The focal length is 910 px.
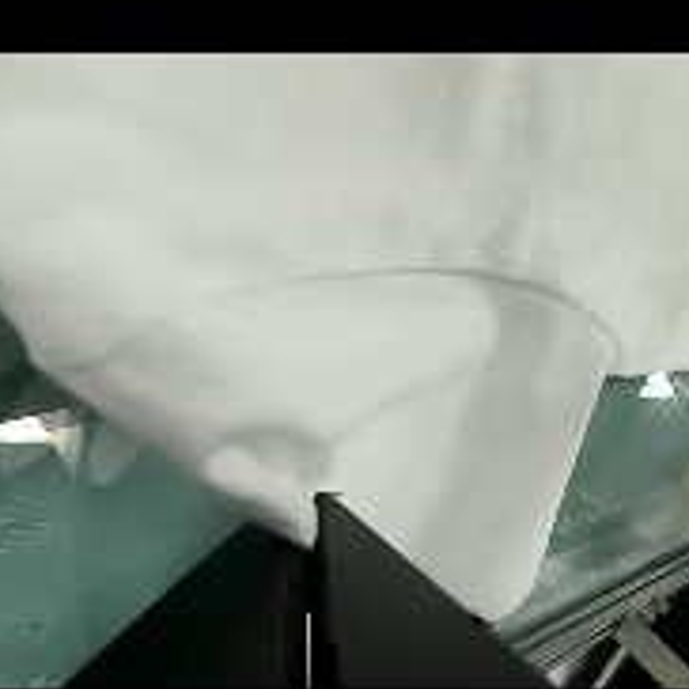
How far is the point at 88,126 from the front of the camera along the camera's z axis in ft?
0.44

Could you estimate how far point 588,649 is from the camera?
21.50 inches

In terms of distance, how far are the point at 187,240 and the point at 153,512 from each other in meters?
0.06

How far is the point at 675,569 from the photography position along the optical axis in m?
0.62

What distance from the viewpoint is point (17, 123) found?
124 mm

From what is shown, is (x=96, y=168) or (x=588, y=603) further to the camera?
(x=588, y=603)

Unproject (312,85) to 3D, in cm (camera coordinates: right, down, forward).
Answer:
(-0.6, -4.6, 16.2)

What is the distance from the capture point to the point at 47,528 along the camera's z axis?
164mm

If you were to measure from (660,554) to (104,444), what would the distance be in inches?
19.44

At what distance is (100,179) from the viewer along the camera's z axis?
138mm

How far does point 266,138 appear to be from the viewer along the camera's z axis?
0.532ft

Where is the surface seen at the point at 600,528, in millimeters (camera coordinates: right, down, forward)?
(124, 89, 442)

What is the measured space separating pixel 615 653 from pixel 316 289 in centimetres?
49.8

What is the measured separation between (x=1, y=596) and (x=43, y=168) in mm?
82

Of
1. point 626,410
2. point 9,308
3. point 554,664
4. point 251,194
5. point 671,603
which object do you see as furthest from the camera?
point 671,603

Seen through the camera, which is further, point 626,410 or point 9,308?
point 626,410

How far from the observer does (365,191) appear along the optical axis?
0.606 feet

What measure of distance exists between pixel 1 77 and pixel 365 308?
0.333 feet

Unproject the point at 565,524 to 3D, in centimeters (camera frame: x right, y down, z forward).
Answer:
(9.7, 7.9, 39.9)

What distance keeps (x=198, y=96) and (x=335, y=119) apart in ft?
0.11

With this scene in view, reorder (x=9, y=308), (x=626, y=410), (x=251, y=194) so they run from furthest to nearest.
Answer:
1. (x=626, y=410)
2. (x=251, y=194)
3. (x=9, y=308)

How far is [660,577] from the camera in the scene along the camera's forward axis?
59.7 cm
